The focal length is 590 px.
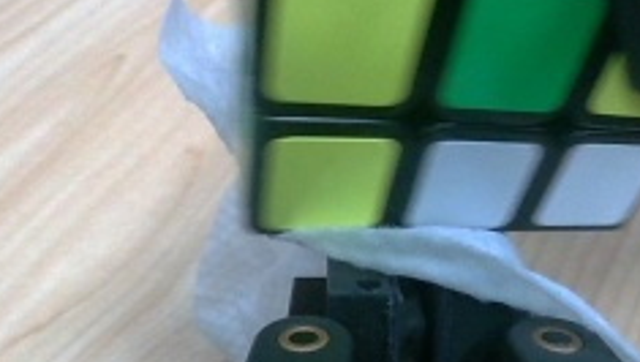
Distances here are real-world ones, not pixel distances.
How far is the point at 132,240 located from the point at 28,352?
47 mm

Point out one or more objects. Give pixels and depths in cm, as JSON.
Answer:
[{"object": "white tissue", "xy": [472, 259], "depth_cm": 9.0}]

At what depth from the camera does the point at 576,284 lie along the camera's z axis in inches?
7.23

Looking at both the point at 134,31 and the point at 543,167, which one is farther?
the point at 134,31

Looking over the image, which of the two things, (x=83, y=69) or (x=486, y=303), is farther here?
(x=83, y=69)

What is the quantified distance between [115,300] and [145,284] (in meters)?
0.010

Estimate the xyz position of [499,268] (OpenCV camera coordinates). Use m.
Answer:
(0.028, 0.013, 0.090)

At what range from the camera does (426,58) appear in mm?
52

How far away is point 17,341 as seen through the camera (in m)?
0.183

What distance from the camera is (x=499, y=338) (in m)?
0.090

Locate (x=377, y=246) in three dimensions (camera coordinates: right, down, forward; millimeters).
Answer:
(9, 10, 92)

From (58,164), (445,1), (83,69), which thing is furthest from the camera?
(83,69)

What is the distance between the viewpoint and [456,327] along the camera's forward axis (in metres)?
0.089

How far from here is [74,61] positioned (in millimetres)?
261

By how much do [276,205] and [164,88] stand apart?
0.199 meters

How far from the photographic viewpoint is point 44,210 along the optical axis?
0.213 metres

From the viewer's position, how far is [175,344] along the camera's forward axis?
179mm

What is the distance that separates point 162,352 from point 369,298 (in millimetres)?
111
